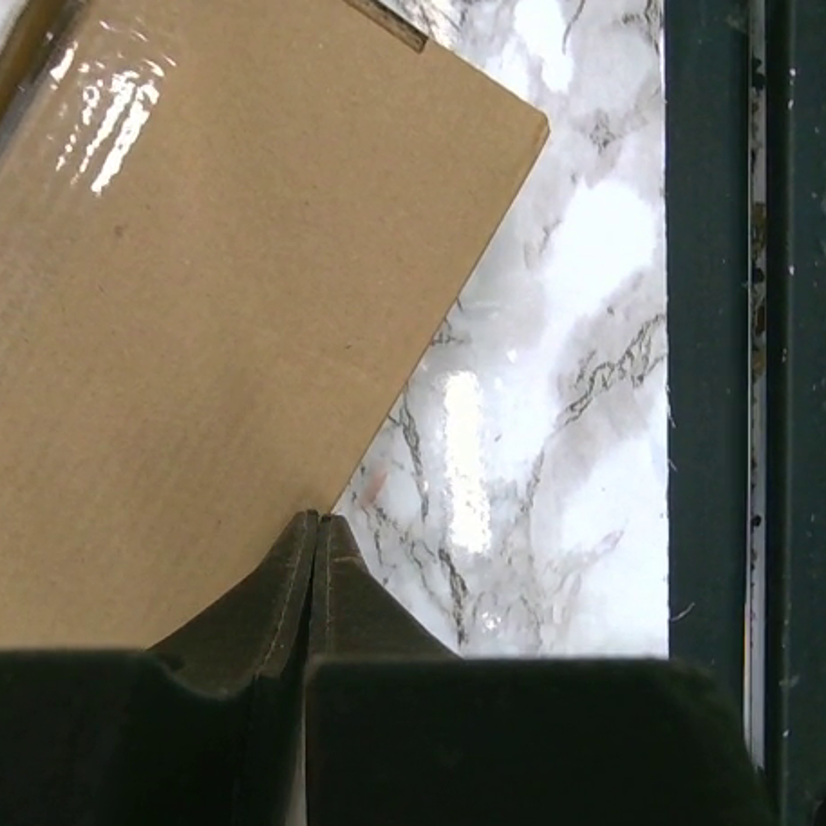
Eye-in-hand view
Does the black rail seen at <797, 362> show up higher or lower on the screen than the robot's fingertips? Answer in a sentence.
In the photo, the black rail seen at <797, 362> appears higher than the robot's fingertips.
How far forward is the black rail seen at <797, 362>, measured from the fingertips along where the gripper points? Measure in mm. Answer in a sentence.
The fingertips would come level with the black rail seen at <797, 362> after a forward move of 77mm.
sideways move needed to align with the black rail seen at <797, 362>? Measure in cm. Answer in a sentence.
I need to move sideways to line up with the black rail seen at <797, 362>, and the move is 14.5cm right.
